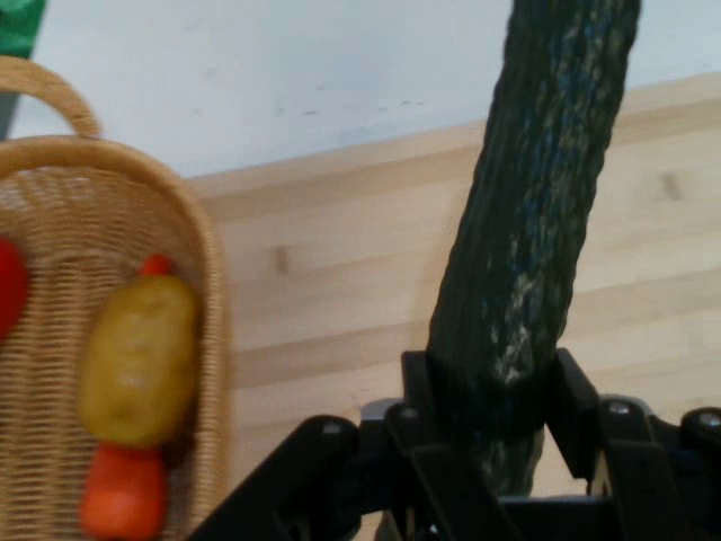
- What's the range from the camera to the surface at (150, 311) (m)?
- The depth is 0.342 m.
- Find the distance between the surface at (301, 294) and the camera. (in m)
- Estimated at 0.443 m.
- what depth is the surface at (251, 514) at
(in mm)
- Depth: 105 mm.
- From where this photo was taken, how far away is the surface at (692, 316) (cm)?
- 39.3 cm, roughly.
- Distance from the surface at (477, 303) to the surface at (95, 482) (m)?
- Approximately 0.264 m.
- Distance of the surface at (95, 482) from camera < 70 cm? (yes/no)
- Yes.
